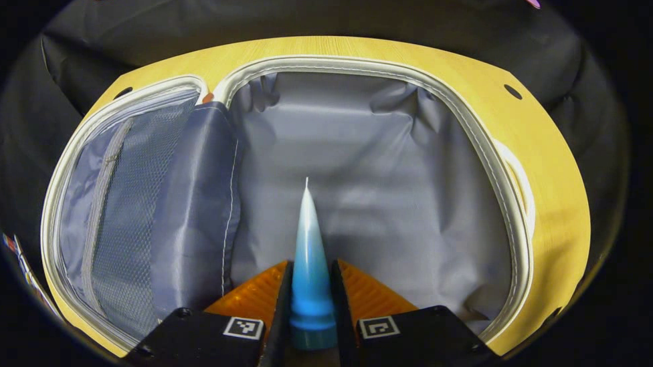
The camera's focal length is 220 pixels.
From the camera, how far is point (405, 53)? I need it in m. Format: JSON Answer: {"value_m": 0.300}
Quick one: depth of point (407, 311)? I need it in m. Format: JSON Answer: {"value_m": 0.077}
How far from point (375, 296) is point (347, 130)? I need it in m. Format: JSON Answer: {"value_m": 0.157}
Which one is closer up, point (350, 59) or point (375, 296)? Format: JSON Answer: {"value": "point (375, 296)"}
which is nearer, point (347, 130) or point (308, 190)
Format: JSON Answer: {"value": "point (308, 190)"}
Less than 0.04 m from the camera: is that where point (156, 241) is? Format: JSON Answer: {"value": false}
